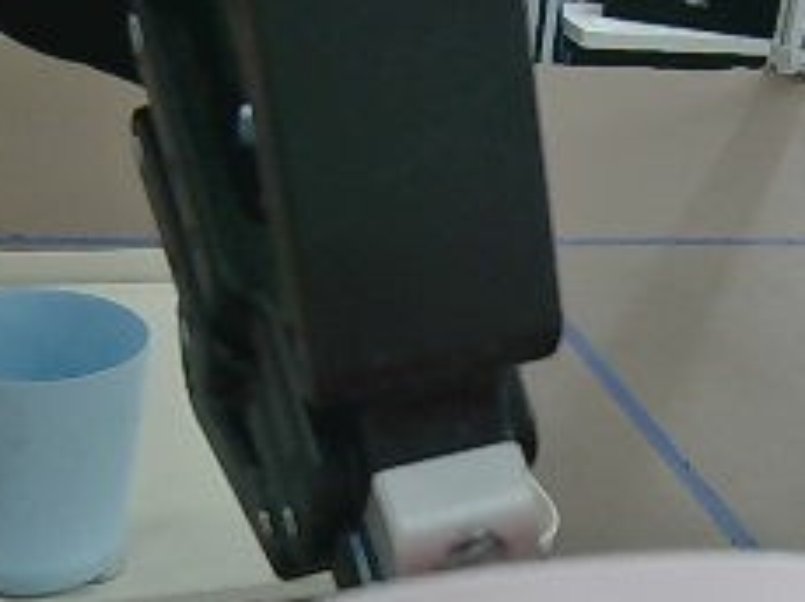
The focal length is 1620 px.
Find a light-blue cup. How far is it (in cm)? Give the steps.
Location: (12, 477)
Edges: (24, 288), (24, 593)
Size in pixels = 593 - 288 = 305 px
True size ≈ 10.1 cm
Depth = focal length * true size / size in pixels = 1620 * 10.1 / 305 = 53.6 cm
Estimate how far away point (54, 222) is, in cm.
84.0
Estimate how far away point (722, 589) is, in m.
0.14
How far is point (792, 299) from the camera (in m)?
0.89
